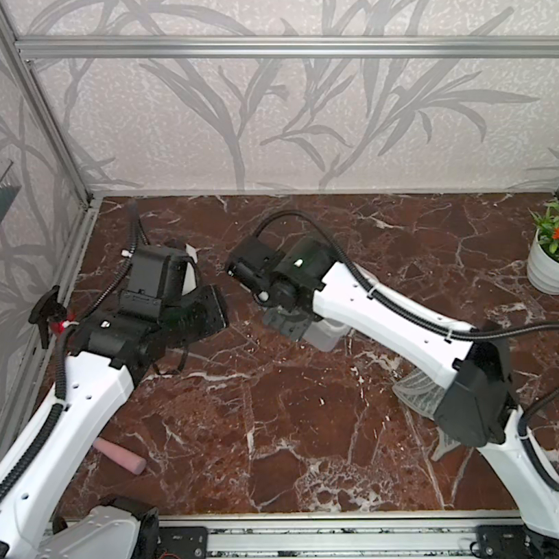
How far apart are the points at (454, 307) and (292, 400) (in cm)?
38.1
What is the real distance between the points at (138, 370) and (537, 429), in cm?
69.4
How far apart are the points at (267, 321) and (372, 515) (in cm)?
35.3
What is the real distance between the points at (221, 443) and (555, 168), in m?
0.977
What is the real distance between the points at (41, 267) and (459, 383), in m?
0.930
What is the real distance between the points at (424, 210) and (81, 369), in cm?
89.2
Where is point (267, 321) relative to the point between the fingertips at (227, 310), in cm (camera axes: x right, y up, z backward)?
6.6, -1.2, 2.9
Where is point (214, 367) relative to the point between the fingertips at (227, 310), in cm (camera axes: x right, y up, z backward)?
-4.8, -13.0, -15.4
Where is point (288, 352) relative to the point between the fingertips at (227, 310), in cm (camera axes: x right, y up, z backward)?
9.1, -10.5, -17.4
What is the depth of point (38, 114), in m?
1.047
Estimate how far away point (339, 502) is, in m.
0.797
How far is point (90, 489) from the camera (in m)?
0.815
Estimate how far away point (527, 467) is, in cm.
59.7
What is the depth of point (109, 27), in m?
0.946
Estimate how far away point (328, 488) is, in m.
0.813
